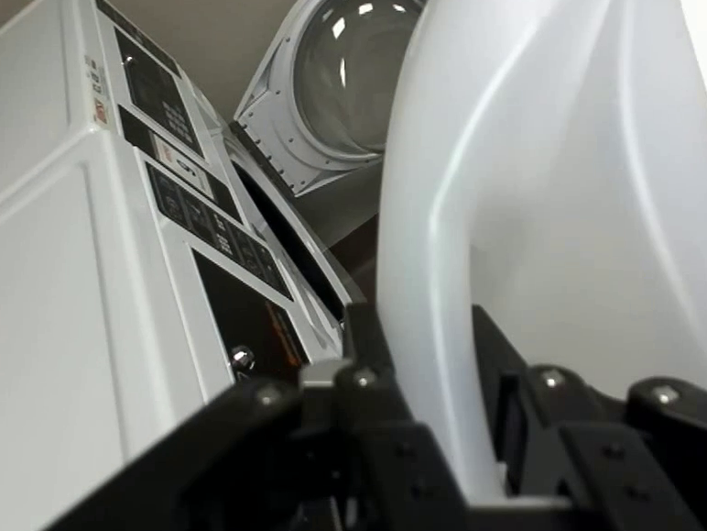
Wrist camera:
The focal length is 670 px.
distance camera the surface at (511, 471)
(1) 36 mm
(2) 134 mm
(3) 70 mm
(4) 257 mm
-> 2
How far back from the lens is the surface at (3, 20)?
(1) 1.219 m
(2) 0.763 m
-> 1
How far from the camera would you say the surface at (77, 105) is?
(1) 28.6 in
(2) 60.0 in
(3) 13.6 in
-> 1
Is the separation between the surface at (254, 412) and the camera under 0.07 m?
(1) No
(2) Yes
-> 1
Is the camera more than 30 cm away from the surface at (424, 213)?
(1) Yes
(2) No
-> 2
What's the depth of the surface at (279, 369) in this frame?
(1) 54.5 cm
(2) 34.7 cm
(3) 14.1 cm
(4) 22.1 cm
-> 1
